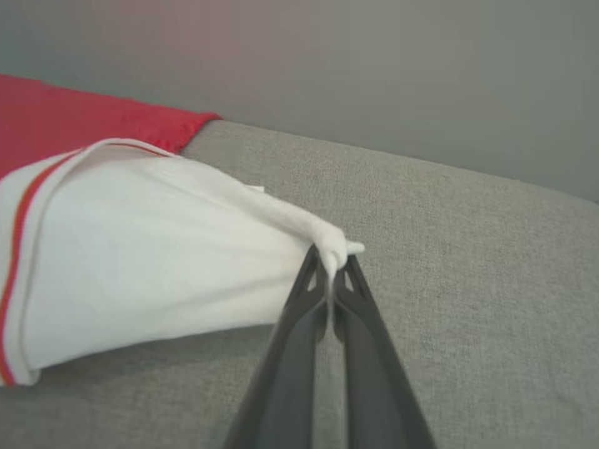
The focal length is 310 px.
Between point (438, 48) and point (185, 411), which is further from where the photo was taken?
point (438, 48)

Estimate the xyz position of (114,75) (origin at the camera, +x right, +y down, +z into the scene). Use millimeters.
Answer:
(-259, -209, 434)

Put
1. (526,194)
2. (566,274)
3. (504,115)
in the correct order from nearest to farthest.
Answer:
(566,274) < (526,194) < (504,115)

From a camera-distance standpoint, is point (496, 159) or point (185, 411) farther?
point (496, 159)

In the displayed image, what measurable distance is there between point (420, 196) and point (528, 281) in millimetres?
90

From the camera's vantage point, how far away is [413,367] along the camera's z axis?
150 millimetres

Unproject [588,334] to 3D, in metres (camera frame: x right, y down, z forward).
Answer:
(0.179, 0.069, 0.173)

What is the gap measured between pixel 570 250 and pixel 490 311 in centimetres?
10.2

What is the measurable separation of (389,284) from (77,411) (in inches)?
6.13

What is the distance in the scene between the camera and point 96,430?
0.396ft

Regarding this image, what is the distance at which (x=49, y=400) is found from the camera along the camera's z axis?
12.5 centimetres

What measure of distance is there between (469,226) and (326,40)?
9.90 inches

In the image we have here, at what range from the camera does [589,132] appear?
12.86 inches

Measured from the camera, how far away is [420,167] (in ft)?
0.808

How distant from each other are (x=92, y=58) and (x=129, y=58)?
0.193 ft

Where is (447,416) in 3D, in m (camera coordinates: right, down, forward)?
(0.070, 0.092, 0.139)

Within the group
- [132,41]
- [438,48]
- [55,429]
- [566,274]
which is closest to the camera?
[55,429]

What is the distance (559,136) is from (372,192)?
0.988ft

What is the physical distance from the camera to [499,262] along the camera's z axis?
194 mm

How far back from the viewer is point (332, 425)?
0.132m

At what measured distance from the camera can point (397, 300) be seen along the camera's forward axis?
170 mm

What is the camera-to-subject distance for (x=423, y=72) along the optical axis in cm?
32.7
